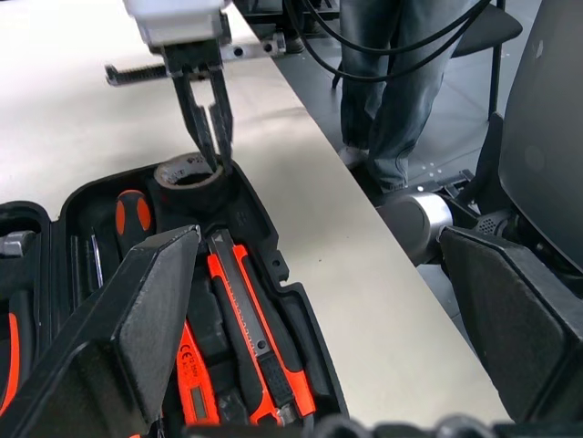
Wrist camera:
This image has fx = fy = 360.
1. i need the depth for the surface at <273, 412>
192 millimetres
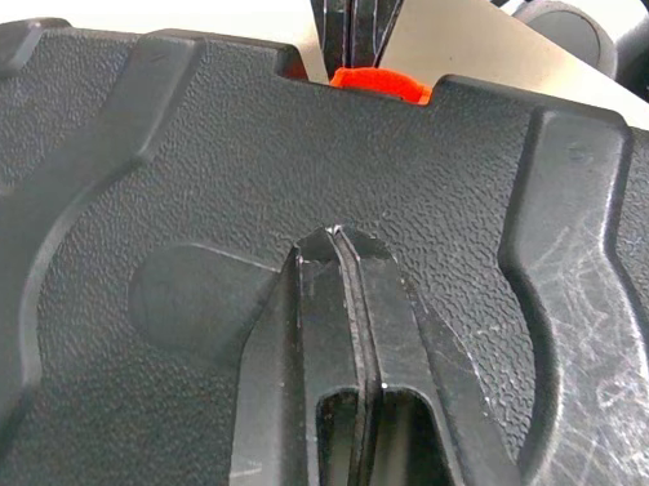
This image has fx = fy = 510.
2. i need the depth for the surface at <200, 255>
106 millimetres
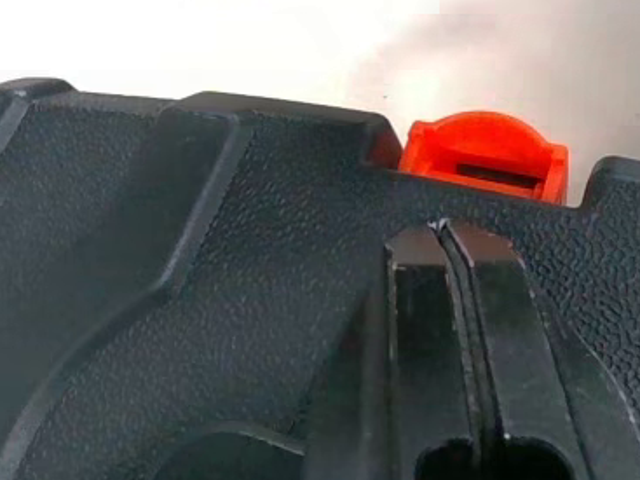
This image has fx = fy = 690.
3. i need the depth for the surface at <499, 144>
126 millimetres
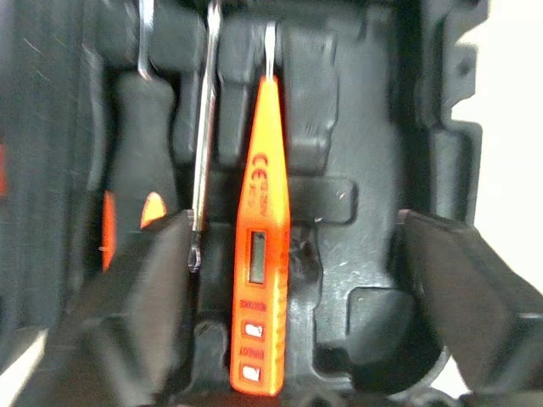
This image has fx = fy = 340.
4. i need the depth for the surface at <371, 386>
125 millimetres
